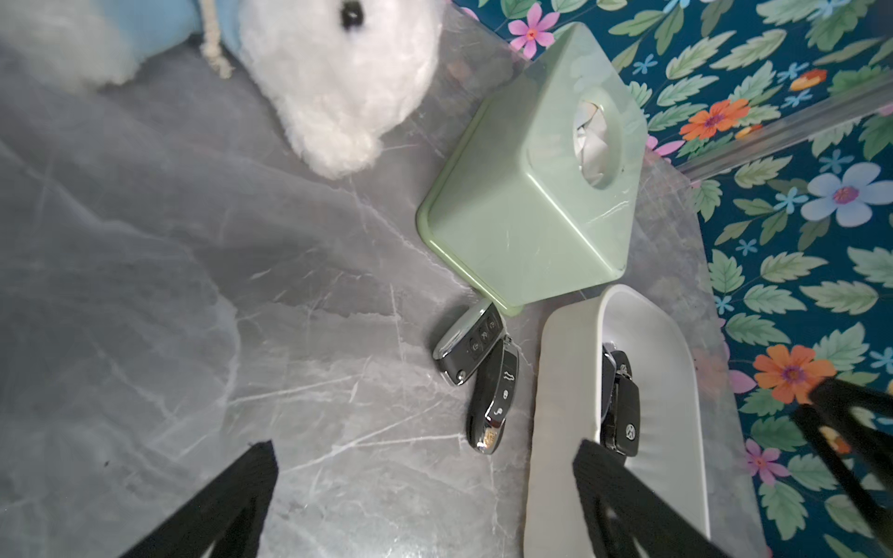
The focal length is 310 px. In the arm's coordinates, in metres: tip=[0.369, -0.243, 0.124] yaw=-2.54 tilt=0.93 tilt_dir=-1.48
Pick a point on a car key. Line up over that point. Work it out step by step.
Car key: at (466, 343)
Where the gripper would land: (331, 424)
Error right in the picture ~ 0.084 m
Error up in the picture ~ 0.046 m
Picture right, in the arm's axes = (cos(yaw), sin(yaw)) = (cos(-2.54), sin(-2.54)) = (-0.824, -0.566)
Picture up, in the arm's axes = (-sin(yaw), cos(yaw)) = (0.566, -0.824)
Move = error right * picture right + error up * picture up = 0.084 * (-0.824, -0.566) + 0.046 * (0.566, -0.824) = (-0.043, -0.085) m
Goal = tip + move = (0.369, -0.243) + (-0.043, -0.085) = (0.326, -0.328) m
Distance to move = sqrt((-0.043)**2 + (-0.085)**2) = 0.095 m
Lined up already (within 0.02 m)? 0.095 >= 0.02, so no
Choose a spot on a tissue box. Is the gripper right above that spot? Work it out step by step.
Tissue box: at (528, 229)
Where the gripper would land: (331, 424)
Error right in the picture ~ 0.090 m
Error up in the picture ~ 0.106 m
Picture right, in the arm's axes = (cos(yaw), sin(yaw)) = (cos(-2.54), sin(-2.54)) = (-0.824, -0.566)
Picture up, in the arm's axes = (-sin(yaw), cos(yaw)) = (0.566, -0.824)
Move = error right * picture right + error up * picture up = 0.090 * (-0.824, -0.566) + 0.106 * (0.566, -0.824) = (-0.014, -0.138) m
Goal = tip + move = (0.369, -0.243) + (-0.014, -0.138) = (0.355, -0.381) m
Distance to move = sqrt((-0.014)**2 + (-0.138)**2) = 0.139 m
Lined up (within 0.02 m)? 0.139 >= 0.02, so no
